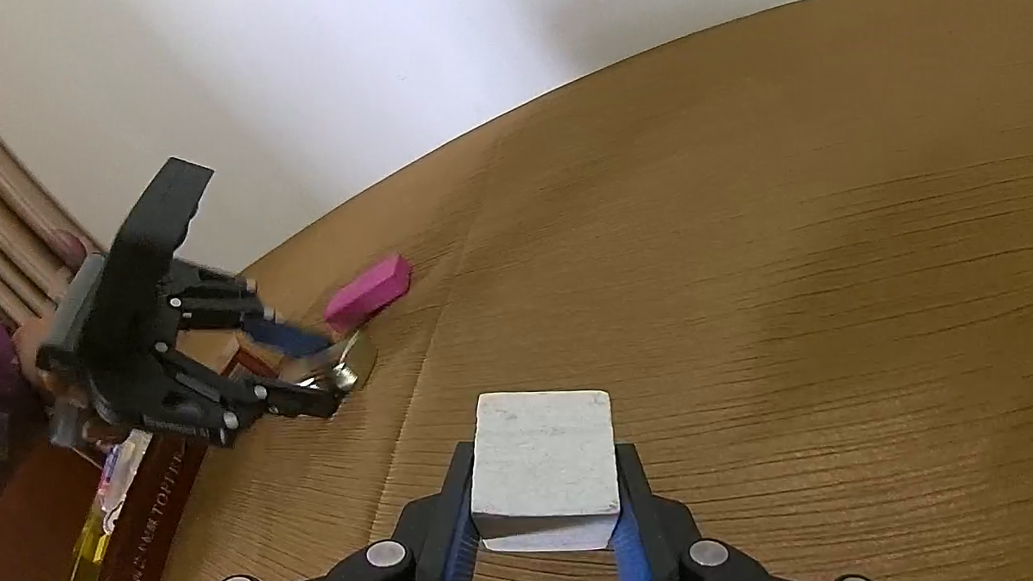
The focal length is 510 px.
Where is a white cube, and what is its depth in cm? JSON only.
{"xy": [544, 452], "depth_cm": 10.5}
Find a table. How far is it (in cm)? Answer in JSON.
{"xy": [914, 279], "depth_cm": 14.0}
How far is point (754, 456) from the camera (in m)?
0.143
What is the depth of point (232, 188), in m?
0.637
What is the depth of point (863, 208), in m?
0.169
